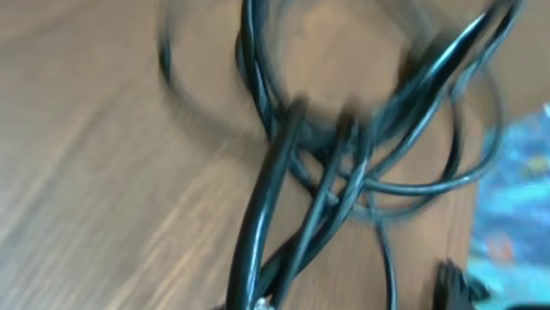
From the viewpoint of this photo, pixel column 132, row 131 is 0.478 metres away.
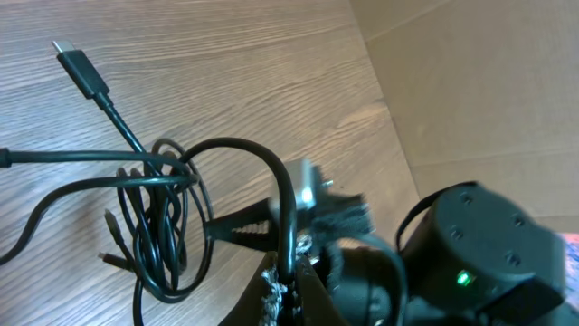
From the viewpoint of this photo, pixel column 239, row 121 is 0.490 metres away.
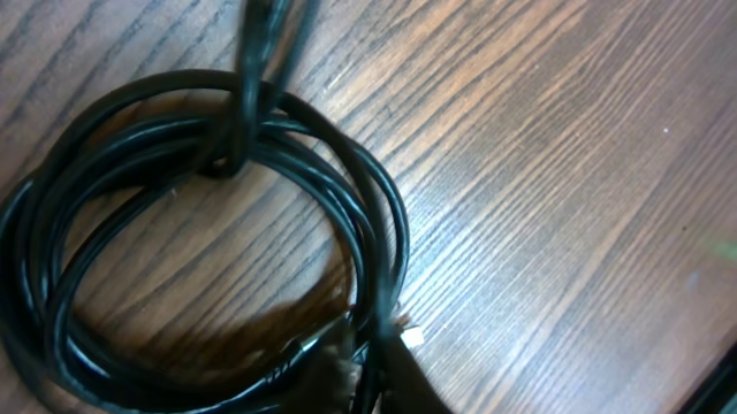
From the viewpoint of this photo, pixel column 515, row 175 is 0.172 metres away.
